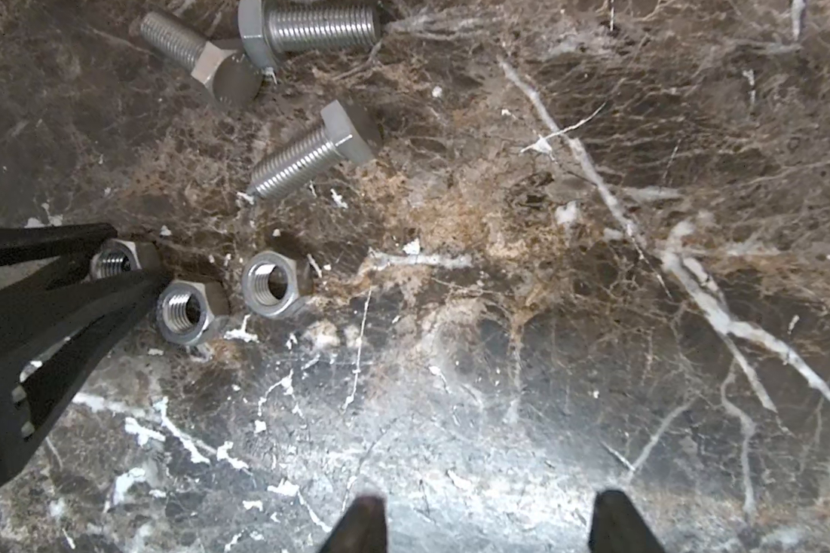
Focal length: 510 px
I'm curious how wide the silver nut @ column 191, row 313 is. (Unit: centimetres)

~2.9 centimetres

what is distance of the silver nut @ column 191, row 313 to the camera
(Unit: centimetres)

~21.7 centimetres

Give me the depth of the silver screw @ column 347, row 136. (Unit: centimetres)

~18.2 centimetres

